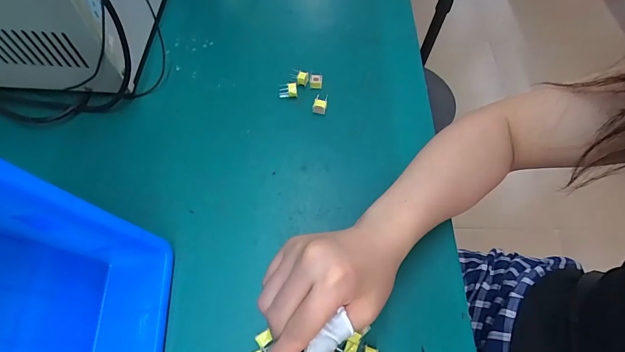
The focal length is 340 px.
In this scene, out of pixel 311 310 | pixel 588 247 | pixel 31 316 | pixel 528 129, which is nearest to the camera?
pixel 311 310

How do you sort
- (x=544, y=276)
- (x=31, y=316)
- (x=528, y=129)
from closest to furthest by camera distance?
(x=31, y=316)
(x=528, y=129)
(x=544, y=276)

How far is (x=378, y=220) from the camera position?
0.287m

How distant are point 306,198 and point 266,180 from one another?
0.175ft

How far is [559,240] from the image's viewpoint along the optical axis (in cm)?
114.1

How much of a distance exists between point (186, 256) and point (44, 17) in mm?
275

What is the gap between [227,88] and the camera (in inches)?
17.59

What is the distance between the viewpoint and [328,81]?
0.621 metres

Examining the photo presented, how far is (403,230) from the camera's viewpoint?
278 mm

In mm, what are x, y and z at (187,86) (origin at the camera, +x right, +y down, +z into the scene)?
(-167, -120, 450)

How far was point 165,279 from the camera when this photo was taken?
312mm

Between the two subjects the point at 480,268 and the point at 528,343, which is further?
the point at 480,268

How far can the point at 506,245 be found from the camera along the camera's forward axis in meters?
1.182

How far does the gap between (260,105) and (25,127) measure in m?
0.280

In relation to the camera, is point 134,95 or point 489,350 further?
point 134,95

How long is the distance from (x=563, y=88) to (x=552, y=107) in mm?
19

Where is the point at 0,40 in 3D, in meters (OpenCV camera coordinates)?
(-0.334, -0.145, 0.359)

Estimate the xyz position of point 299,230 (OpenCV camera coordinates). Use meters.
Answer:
(-0.014, 0.057, 0.355)

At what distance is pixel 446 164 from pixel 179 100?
13.13 inches

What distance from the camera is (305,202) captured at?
1.211ft

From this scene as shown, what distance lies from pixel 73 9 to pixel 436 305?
44.7 cm

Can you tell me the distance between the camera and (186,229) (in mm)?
355

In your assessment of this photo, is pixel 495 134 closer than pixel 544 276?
Yes
